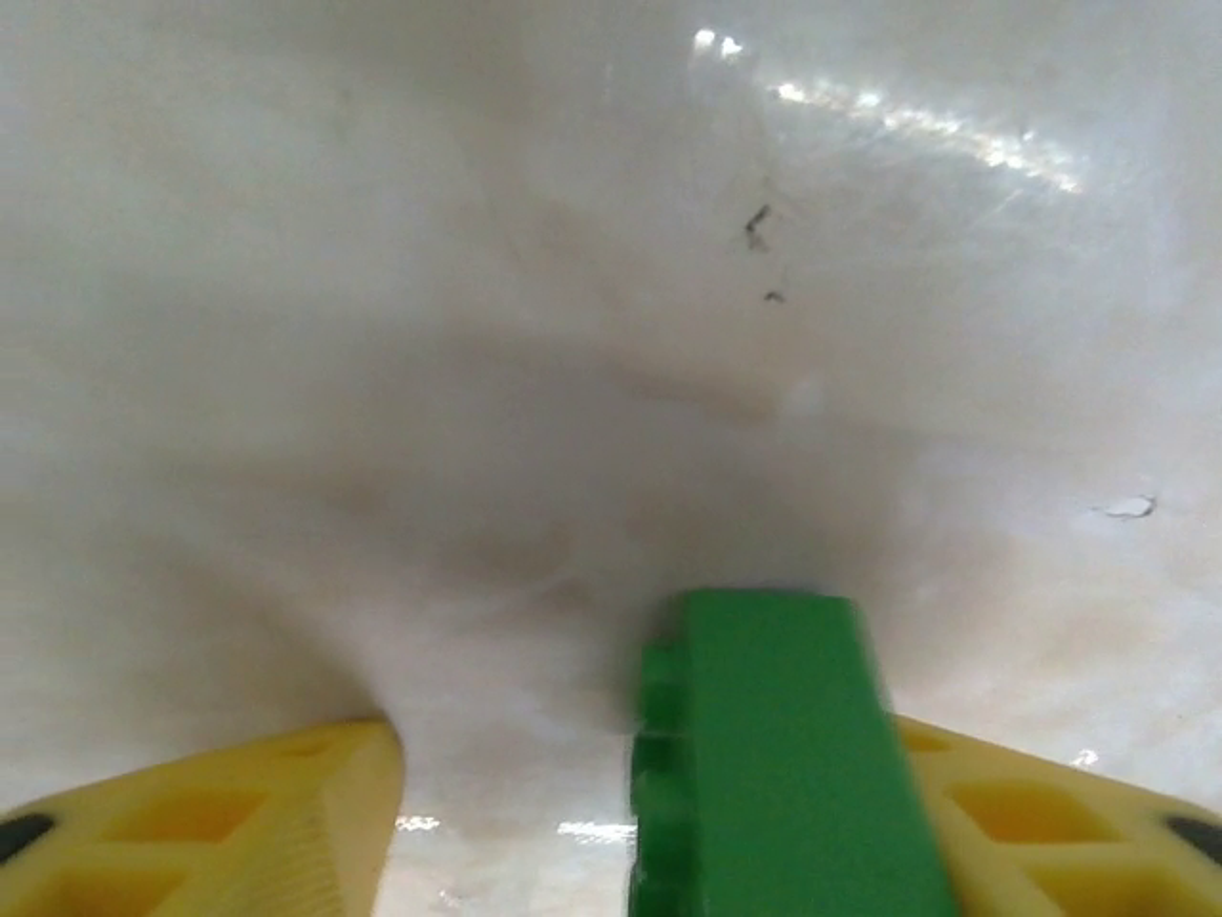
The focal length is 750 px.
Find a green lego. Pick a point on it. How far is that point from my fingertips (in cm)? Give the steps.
Where the fingertips would meet: at (604, 739), depth ≈ 9.4 cm
Green lego: at (793, 746), depth ≈ 6.3 cm
Forward = object depth - fingertip depth = 6.3 - 9.4 = -3.1 cm
Right of the fingertips ≈ 1.6 cm
Down from the fingertips ≈ -1.1 cm
Total distance = sqrt(forward^2 + right^2 + down^2) = sqrt((-3.1)^2 + 1.6^2 + (-1.1)^2) = 3.7 cm
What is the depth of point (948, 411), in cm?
7.3
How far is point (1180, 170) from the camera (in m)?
0.06
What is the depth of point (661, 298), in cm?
6.3
